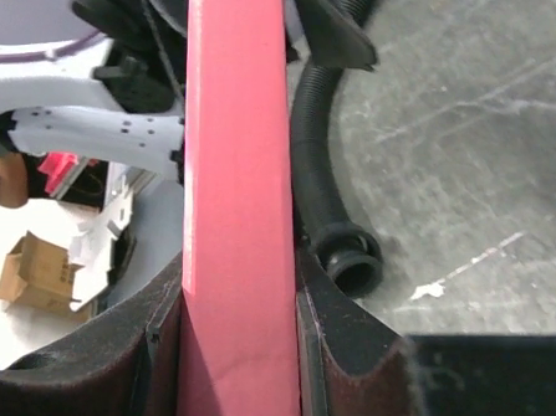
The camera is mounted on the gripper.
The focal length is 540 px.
Depth of the spot at pixel (131, 383) from the viewer (centimetres)? Use a full sentence.
Answer: From the viewpoint of this photo, the spot at pixel (131, 383) is 6.8 cm away.
Check whether the distance from the camera to the spot at pixel (0, 317) is below 200 cm.
Answer: Nope
Estimate how far from the lens the spot at pixel (361, 404) is. Give it in centimetres. Use a full sentence.
Answer: The distance between the lens and the spot at pixel (361, 404) is 4.6 cm.
quick q: the spot at pixel (392, 126) farther from cam than the spot at pixel (92, 386)?
Answer: Yep
Less than 22 cm from the camera: is that where the spot at pixel (532, 330) is?
Answer: Nope
